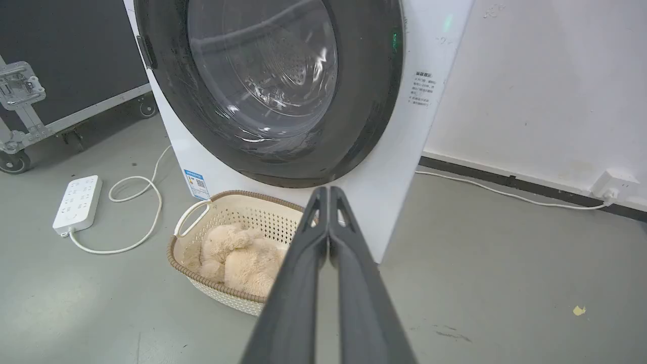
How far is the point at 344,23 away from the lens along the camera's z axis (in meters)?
0.32

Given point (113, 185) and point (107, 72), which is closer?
point (113, 185)

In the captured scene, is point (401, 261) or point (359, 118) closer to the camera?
point (359, 118)

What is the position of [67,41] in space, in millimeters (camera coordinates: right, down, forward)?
(-901, -495, 828)

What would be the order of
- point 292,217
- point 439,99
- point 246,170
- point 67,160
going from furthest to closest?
1. point 67,160
2. point 292,217
3. point 246,170
4. point 439,99

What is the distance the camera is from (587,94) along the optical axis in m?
0.68

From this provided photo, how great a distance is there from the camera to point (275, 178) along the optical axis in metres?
0.52

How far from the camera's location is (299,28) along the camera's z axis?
40.1 cm

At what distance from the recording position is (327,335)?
0.53 metres

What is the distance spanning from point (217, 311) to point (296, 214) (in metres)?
0.28

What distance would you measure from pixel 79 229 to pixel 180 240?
44.5cm

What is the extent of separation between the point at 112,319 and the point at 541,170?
1322mm

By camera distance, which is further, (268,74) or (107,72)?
(107,72)

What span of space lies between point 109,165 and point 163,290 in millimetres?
664

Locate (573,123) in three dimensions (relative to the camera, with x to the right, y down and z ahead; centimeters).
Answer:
(78.9, -17.7, 73.0)

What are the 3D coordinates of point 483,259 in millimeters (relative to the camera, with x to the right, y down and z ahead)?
(463, 226, 688)

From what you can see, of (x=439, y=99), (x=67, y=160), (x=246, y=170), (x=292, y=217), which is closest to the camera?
(x=439, y=99)

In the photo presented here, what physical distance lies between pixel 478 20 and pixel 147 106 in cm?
144.7

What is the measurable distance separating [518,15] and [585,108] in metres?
0.35

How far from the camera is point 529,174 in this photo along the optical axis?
0.87 meters

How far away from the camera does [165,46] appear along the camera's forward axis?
46.3 cm

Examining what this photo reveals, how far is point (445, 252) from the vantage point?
705 mm

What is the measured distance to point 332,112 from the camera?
1.324 ft
